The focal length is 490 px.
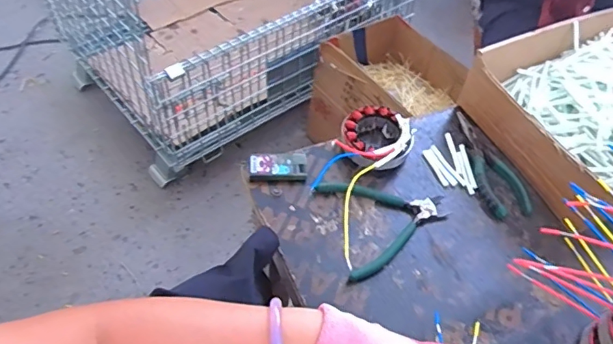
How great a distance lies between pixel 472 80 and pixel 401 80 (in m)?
0.570

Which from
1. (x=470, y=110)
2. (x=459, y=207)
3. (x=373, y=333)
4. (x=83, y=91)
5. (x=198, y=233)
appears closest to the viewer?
(x=373, y=333)

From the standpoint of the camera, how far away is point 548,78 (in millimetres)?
668

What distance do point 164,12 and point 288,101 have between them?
54.2 cm

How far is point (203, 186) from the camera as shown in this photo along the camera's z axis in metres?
1.280

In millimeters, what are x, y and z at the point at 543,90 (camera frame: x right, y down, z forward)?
(319, -110, 660)

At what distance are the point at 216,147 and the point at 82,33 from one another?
1.689 feet

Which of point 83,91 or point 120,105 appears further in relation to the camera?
point 83,91

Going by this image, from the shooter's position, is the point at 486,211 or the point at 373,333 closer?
the point at 373,333

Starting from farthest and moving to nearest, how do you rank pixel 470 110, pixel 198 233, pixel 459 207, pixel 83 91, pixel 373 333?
pixel 83 91 > pixel 198 233 > pixel 470 110 > pixel 459 207 > pixel 373 333

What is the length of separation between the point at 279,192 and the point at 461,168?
22.8cm

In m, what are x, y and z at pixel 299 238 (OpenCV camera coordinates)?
(-0.008, 0.072, 0.537)

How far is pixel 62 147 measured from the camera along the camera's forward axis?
1.316 meters

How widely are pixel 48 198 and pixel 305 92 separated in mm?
691

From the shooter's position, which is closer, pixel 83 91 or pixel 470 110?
pixel 470 110

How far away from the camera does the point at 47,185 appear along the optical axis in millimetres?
1248

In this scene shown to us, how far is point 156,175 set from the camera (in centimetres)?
124.1

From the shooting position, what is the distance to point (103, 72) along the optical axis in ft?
4.160

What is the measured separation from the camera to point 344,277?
515mm

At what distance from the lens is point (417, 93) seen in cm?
115.2

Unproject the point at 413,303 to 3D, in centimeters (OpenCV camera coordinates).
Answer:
(10.9, 13.4, 50.2)

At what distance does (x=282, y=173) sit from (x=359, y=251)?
0.128m

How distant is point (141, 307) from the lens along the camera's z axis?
0.392m
